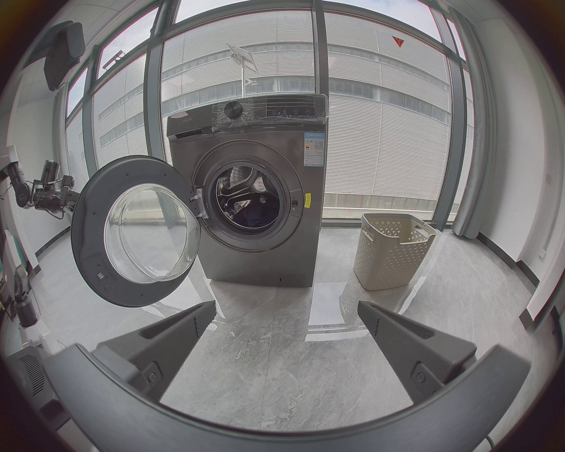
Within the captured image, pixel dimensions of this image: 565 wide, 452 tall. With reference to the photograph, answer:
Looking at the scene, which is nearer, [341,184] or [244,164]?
[244,164]

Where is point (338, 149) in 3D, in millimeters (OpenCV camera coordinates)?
(435, -594, 1091)

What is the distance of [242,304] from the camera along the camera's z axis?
0.679 meters

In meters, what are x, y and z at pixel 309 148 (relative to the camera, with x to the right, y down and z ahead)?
(0.084, -0.249, 0.460)

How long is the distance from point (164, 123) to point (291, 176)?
1.508 m

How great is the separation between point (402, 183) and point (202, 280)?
70.31 inches

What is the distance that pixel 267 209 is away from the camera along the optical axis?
2.072 ft

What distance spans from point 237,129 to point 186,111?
0.223 meters

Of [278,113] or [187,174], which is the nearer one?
[278,113]

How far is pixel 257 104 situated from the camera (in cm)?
40.1

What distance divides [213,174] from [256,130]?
225 millimetres

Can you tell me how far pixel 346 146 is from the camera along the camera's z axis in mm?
1073

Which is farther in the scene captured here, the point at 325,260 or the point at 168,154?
the point at 168,154

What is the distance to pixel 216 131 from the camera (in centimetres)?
44.4

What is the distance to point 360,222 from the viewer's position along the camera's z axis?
1.357m

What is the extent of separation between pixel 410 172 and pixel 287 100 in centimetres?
137.3

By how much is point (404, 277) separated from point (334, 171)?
3.027 feet

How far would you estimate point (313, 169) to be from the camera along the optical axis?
0.492 m

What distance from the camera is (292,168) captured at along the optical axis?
49.8 cm

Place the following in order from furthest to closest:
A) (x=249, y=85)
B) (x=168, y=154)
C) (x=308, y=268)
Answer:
(x=168, y=154)
(x=249, y=85)
(x=308, y=268)

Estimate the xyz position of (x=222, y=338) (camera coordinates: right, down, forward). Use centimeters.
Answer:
(-25.7, 47.3, 51.7)

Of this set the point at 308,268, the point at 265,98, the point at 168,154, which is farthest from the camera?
the point at 168,154

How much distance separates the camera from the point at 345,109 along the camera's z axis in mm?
925
